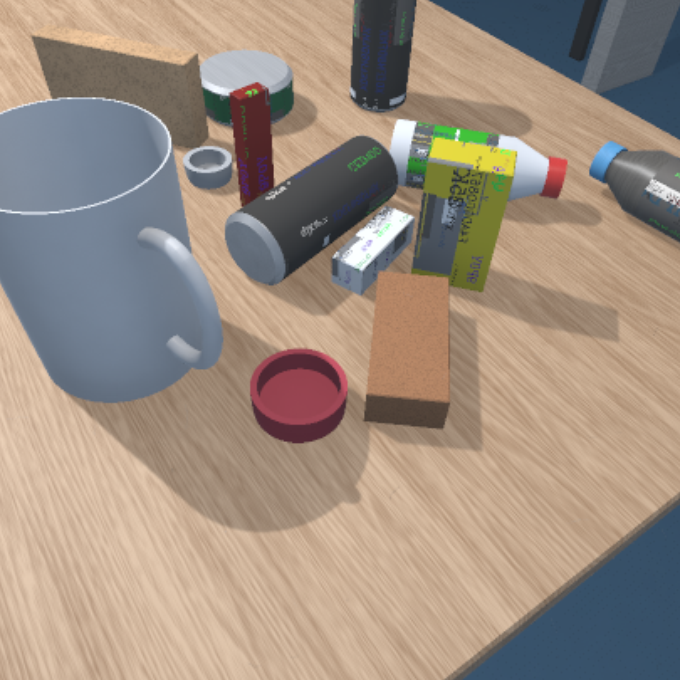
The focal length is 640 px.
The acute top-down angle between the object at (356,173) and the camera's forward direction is 37°.
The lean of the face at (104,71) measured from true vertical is 0°.
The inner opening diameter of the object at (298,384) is 4.7 centimetres.
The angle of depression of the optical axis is 47°.
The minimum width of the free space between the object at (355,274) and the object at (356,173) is 0.7 centimetres.
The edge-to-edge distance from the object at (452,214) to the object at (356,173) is 4.1 centimetres.
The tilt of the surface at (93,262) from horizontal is 90°.
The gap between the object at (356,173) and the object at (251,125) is 2.5 centimetres.
